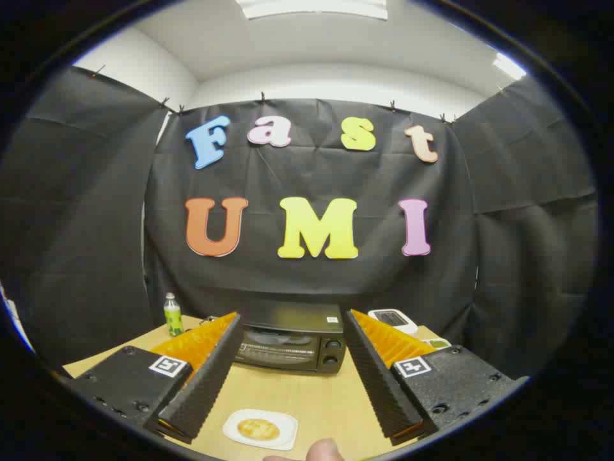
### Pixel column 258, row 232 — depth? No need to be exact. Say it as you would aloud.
ninety-one centimetres

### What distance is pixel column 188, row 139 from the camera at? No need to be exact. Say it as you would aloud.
one hundred one centimetres

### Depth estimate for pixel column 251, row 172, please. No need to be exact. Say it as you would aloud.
ninety-eight centimetres

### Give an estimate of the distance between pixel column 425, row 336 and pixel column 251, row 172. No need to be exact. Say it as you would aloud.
one hundred seventeen centimetres

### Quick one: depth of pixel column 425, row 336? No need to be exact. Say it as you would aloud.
sixty-five centimetres

